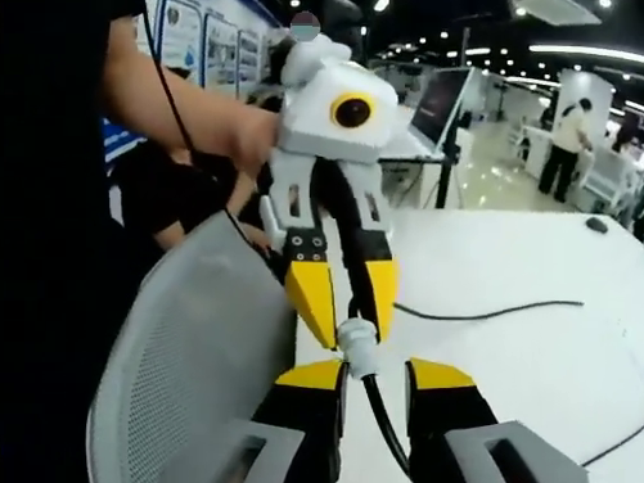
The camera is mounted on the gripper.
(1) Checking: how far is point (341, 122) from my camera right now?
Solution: roughly 15.5 cm
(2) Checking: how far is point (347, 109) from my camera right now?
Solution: roughly 14.8 cm
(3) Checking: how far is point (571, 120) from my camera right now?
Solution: roughly 200.7 cm
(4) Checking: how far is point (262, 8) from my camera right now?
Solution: roughly 238.5 cm
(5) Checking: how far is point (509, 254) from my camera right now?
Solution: roughly 49.4 cm
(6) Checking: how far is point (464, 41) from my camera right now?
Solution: roughly 51.0 cm
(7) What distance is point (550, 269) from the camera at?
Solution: roughly 43.9 cm
